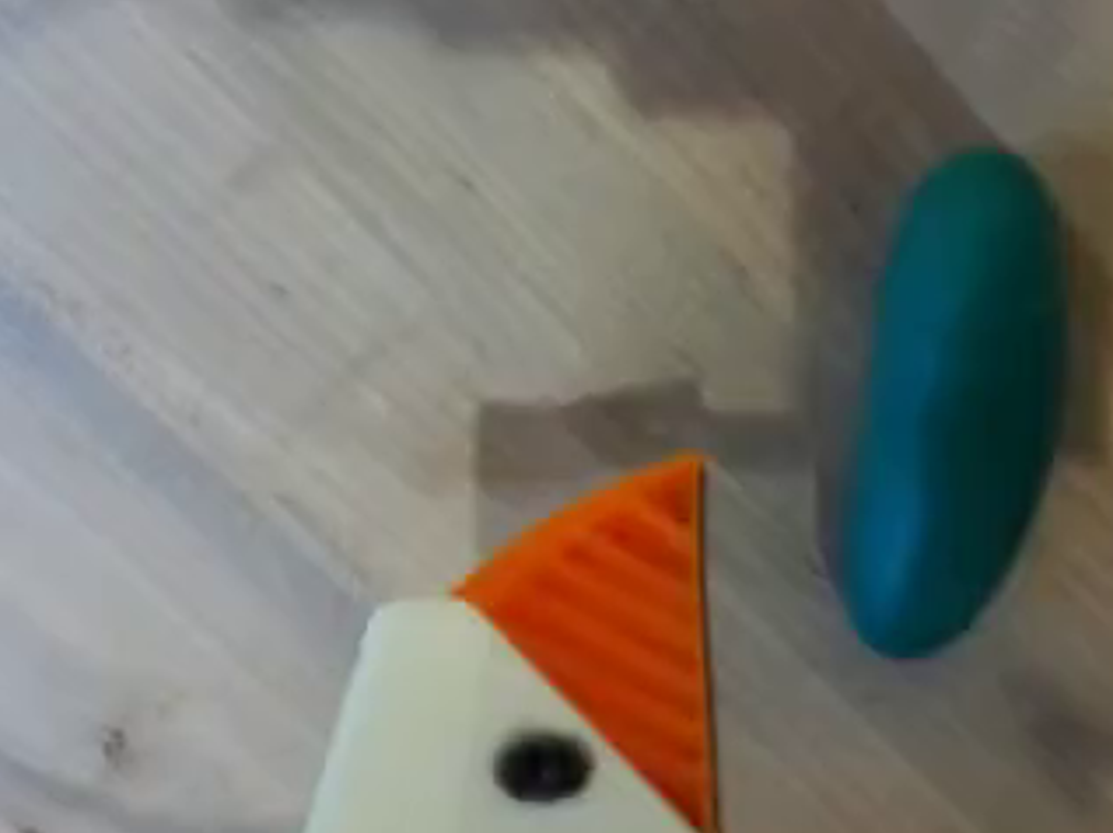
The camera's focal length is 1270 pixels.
Q1. Please work out how wide the vegetable is.
A1. Around 1.3 inches

Q2. How long is the vegetable from one end to the other?
A2. Around 3.4 inches

Q3. how far is the vegetable at (960, 397) from the table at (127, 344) in real life
A3. Around 5.7 inches

Q4. i need the depth for the table
A4. Around 8.9 inches

